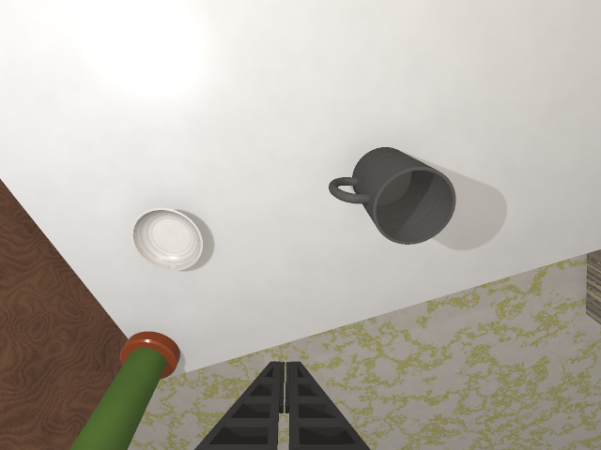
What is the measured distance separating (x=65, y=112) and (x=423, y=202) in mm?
429

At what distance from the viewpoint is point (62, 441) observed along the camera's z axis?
1.344 ft

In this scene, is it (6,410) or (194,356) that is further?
(194,356)

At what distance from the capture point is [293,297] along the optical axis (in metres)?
0.459

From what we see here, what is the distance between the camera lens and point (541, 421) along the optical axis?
2.011m

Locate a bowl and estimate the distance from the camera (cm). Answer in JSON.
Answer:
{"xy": [166, 239], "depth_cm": 41.1}

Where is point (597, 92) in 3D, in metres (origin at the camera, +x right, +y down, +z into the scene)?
(0.349, -0.156, 0.350)

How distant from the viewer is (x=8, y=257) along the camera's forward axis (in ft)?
1.386

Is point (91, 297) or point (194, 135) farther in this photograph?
point (91, 297)

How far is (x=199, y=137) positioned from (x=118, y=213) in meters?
0.156

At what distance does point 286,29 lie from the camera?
1.048ft

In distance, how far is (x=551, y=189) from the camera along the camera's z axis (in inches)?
15.61

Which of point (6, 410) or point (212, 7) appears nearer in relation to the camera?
point (212, 7)

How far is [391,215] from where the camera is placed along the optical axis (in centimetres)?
36.3

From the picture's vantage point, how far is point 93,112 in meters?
0.349

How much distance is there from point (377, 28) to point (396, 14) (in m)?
0.023

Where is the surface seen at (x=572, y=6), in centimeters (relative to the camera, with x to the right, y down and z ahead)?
(28.8, -23.2, 31.5)

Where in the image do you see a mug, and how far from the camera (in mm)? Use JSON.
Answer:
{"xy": [403, 199], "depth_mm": 384}

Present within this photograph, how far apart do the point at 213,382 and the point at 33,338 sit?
161.6cm
